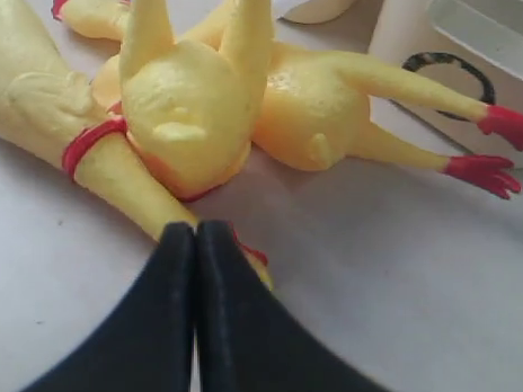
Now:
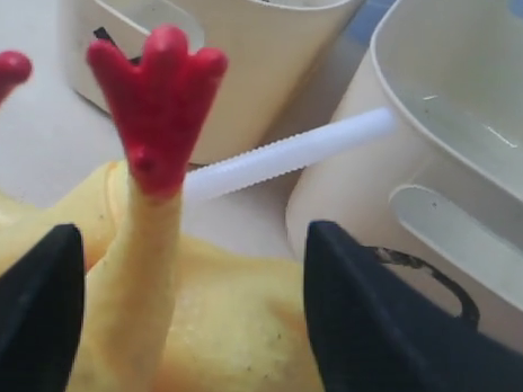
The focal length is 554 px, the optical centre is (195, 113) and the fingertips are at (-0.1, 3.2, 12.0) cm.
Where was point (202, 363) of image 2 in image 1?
[292, 99]
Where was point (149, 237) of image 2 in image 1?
out of view
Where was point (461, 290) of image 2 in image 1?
[481, 74]
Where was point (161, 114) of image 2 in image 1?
out of view
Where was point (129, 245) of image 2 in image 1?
out of view
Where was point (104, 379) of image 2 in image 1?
[235, 74]
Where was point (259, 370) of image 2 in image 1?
[328, 103]
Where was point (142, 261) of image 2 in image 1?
[251, 5]
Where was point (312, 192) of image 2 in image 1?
[381, 32]
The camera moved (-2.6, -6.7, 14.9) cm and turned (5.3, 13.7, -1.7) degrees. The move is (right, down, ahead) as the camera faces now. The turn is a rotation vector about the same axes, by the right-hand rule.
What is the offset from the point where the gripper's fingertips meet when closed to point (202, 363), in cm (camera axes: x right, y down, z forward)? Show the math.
In image 1: (292, 99)
Lens distortion: small
Corrected for the turn = (292, 99) rotated by (-5.3, -13.7, 1.7) degrees = (158, 151)
Disparity in y = 151 - 363 = -212 px
Pixels from centre = 151 - 113 = 38 px
Depth = (focal length * move down - pixels from centre * move ahead) / disparity = (554 * (-6.7) - 38 * 14.9) / (-212) = (-3711.8 - 566.2) / (-212) = -4278 / (-212) = 20.2 cm
Right of the camera = (x - centre x) * depth / focal length = (202 - 195) * 20.2 / 554 = 0.3 cm
Down from the camera = (y - centre y) * depth / focal length = (363 - 113) * 20.2 / 554 = 9.1 cm
From the fingertips = (right, down, depth) - fingertips = (0.3, 9.1, 20.2) - (-0.1, 3.2, 12.0) = (0.4, 5.9, 8.2) cm
Would the fingertips close on that exact spot? no
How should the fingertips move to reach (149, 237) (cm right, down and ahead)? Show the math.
In image 1: out of view, so can't triangulate
Depth ≈ 13.6 cm
Right of the camera = (x - centre x) * depth / focal length = (149 - 195) * 13.6 / 554 = -1.1 cm
Down from the camera = (y - centre y) * depth / focal length = (237 - 113) * 13.6 / 554 = 3.0 cm
From the fingertips = (right, down, depth) - fingertips = (-1.1, 3.0, 13.6) - (-0.1, 3.2, 12.0) = (-1.0, -0.2, 1.6) cm
Would the fingertips close on that exact spot? no
